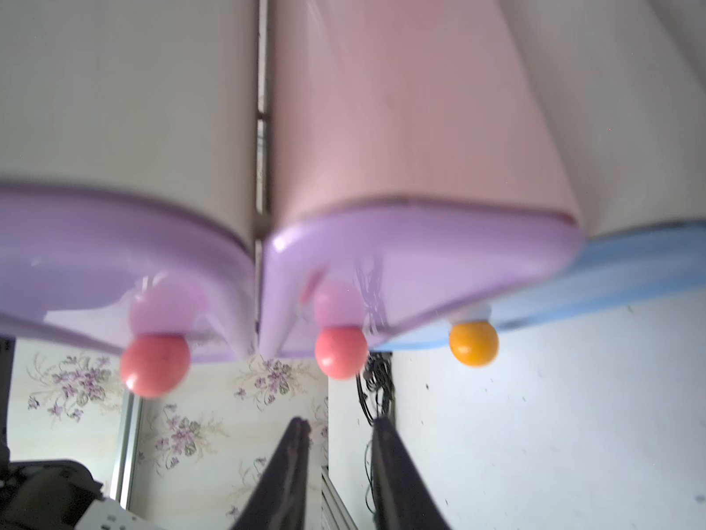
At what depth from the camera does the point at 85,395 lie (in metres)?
0.555

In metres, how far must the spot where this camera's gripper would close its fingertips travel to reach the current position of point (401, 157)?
0.082

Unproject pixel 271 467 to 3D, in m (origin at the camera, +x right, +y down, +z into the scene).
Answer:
(-0.020, 0.045, 0.070)

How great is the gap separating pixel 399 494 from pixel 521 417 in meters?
0.143

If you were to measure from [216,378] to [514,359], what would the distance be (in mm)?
626

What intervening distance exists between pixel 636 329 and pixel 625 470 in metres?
0.055

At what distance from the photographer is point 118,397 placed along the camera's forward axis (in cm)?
57.0

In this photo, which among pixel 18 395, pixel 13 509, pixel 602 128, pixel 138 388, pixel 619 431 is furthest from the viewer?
pixel 18 395

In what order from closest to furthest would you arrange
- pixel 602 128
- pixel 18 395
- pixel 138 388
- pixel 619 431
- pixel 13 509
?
pixel 602 128
pixel 138 388
pixel 619 431
pixel 13 509
pixel 18 395

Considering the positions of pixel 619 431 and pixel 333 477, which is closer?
pixel 619 431

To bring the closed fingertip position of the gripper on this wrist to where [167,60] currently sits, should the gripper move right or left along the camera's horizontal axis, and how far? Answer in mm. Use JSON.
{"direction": "left", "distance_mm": 27}

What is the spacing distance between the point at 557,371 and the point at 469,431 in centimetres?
8.8

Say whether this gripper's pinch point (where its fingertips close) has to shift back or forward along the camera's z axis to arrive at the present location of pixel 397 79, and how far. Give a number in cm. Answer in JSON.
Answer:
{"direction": "back", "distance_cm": 4.1}

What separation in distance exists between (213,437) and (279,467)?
2.197 feet

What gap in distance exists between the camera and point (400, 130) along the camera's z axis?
0.051m

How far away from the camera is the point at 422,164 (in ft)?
0.164

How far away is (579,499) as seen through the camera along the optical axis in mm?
146

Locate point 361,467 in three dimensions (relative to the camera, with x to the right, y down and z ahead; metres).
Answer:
(0.010, 0.264, 0.418)

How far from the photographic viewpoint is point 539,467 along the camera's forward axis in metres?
0.164

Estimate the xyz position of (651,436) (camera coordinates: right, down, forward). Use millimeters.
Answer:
(113, 61, 121)

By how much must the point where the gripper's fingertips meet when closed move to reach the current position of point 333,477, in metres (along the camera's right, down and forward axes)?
(-0.031, 0.309, 0.445)

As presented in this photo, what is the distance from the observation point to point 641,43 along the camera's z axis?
0.255 ft

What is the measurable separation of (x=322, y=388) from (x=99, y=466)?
1.481ft

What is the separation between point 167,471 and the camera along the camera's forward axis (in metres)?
0.568

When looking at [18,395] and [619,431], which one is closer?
[619,431]

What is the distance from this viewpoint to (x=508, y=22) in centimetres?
7.3

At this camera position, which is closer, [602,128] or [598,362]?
[602,128]
